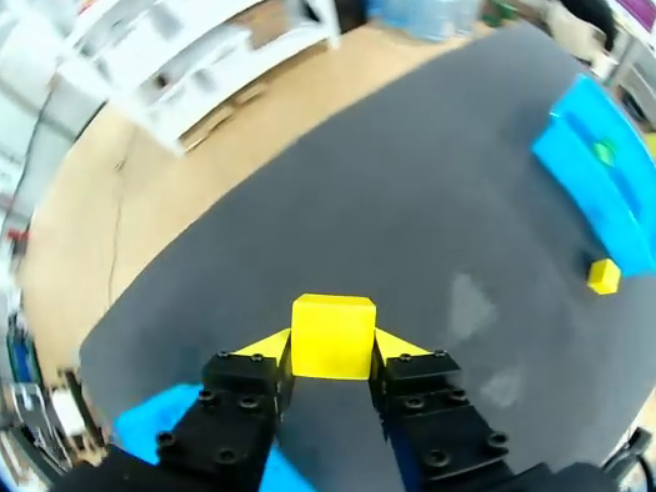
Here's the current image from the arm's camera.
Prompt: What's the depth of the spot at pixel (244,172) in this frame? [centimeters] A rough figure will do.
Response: 116

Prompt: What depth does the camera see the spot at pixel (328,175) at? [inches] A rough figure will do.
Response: 11

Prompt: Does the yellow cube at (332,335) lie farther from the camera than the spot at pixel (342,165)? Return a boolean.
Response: false

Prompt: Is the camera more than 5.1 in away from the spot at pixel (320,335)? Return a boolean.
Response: false

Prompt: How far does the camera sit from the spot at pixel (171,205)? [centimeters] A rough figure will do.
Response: 119

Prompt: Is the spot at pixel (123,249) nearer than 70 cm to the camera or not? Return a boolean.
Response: false

